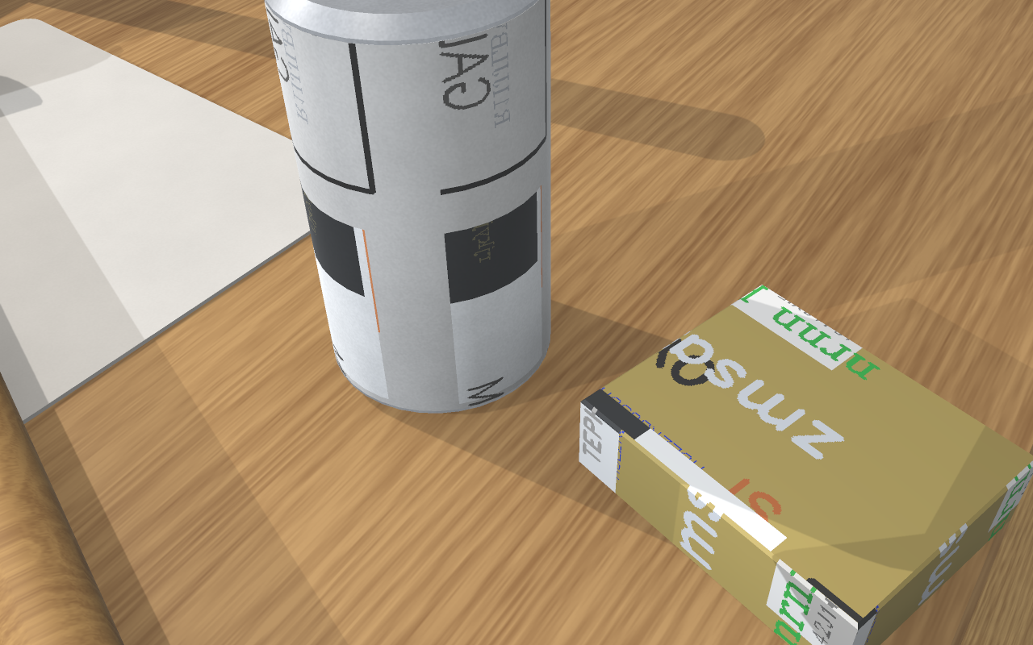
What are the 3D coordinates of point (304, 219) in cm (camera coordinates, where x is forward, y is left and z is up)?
(36.4, 7.5, 3.6)

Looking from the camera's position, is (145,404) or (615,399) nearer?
(615,399)

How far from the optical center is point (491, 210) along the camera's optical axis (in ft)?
0.819

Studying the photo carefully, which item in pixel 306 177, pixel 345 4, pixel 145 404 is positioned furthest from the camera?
pixel 145 404

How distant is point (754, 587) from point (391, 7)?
15.3cm

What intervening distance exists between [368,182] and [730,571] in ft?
0.410

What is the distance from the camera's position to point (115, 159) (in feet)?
1.298

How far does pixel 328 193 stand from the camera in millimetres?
249

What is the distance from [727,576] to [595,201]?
0.535 feet

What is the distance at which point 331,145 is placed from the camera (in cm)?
23.7

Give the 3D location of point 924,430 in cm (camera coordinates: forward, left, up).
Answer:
(25.4, -10.0, -2.6)

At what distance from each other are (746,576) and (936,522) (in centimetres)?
4.4

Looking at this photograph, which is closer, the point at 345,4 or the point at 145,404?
the point at 345,4

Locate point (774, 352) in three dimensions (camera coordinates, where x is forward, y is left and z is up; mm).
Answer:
(275, -69, -8)

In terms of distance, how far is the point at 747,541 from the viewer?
233mm

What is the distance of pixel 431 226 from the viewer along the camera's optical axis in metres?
0.247

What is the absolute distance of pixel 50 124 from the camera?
1.363 ft

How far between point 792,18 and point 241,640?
365 millimetres

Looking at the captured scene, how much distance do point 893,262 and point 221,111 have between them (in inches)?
10.44

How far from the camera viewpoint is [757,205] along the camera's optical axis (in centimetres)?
36.6

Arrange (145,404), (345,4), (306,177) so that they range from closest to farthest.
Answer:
(345,4)
(306,177)
(145,404)

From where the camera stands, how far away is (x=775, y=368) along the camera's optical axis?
271mm
